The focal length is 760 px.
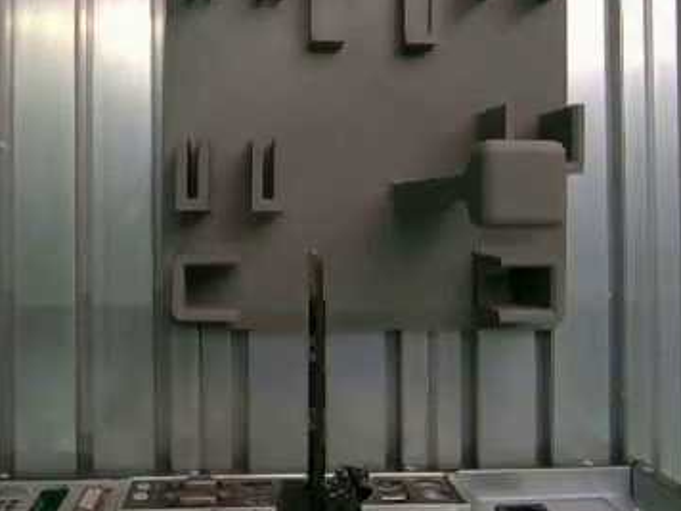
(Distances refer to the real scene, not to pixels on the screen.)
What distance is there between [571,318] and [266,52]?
8.22 inches

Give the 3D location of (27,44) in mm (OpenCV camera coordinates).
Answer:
(-158, -106, 364)

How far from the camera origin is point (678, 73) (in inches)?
16.20

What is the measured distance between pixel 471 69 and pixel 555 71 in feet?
0.145

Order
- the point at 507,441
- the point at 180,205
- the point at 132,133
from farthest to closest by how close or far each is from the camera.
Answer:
1. the point at 507,441
2. the point at 132,133
3. the point at 180,205

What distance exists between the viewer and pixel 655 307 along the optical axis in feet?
1.363

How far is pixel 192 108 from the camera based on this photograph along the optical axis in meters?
0.372

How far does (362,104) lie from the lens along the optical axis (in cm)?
38.3

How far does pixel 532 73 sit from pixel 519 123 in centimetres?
2.7

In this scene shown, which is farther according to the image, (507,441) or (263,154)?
(507,441)

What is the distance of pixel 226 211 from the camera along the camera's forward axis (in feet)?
1.237

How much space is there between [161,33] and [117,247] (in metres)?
0.111

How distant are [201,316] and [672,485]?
0.777 ft

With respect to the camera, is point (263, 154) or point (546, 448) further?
point (546, 448)

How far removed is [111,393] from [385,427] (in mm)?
141

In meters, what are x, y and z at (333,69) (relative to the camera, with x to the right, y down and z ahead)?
(-0.004, -0.094, 0.380)

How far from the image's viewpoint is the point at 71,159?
0.370 metres

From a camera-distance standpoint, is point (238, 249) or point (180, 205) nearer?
point (180, 205)

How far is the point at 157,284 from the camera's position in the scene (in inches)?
14.96

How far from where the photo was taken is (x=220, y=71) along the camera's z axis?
373 mm

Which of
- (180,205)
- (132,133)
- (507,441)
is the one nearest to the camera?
(180,205)

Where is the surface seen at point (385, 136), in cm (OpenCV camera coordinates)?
(2.2, -6.0, 38.5)

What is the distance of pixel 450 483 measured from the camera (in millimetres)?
381
